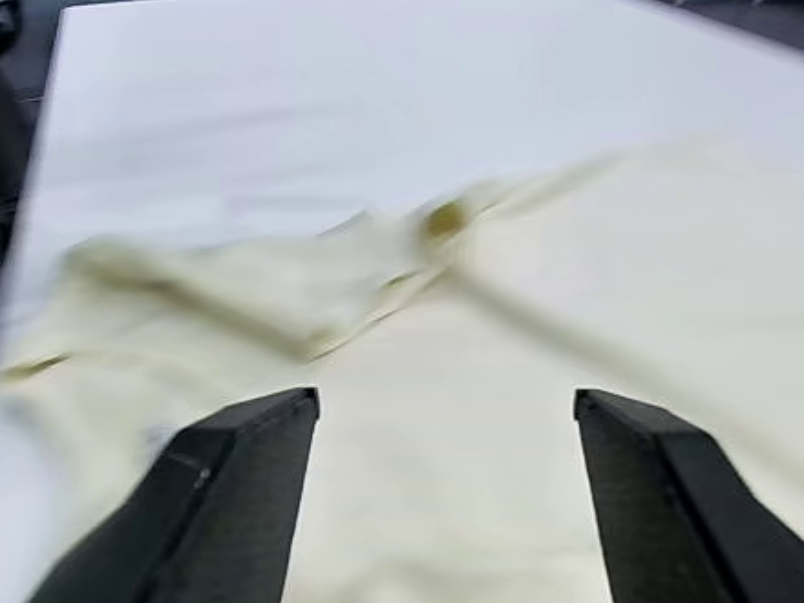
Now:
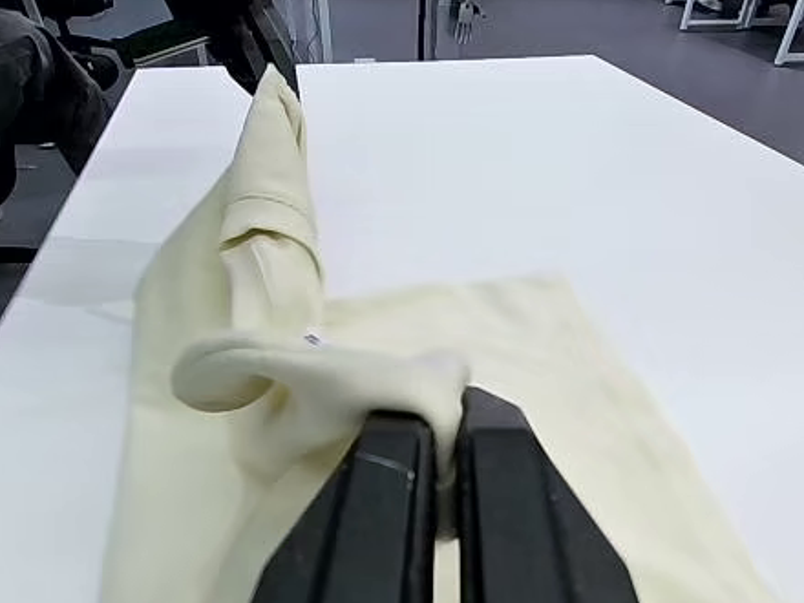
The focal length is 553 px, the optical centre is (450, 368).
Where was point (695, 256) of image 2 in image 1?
[734, 139]
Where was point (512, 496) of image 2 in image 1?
on the gripper
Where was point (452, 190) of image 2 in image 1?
[464, 99]
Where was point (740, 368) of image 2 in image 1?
out of view
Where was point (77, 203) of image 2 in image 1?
[46, 139]
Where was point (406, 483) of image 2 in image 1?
on the gripper
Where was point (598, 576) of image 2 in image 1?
on the gripper
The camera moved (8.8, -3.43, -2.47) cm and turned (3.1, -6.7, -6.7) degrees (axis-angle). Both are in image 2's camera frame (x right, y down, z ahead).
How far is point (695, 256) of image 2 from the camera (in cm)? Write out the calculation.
Same point in image 1: (734, 139)
Lens distortion: small
With the camera's turn undone = (734, 139) rotated by (-3.1, 6.7, 6.7) degrees = (840, 198)
Shift in x = 840 - 695 = 145 px
Pixels from centre = 840 - 450 = 390 px
Depth = (focal length · move right - pixels from centre · move ahead) / shift = (553 · 8.8 - 390 · (-2.47)) / 145 = (4866.4 - (-963.3)) / 145 = 5829.7 / 145 = 40.2 cm
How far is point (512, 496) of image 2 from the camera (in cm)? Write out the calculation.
Same point in image 1: it moves with the camera, so can't triangulate
Depth by eye ≈ 6.8 cm
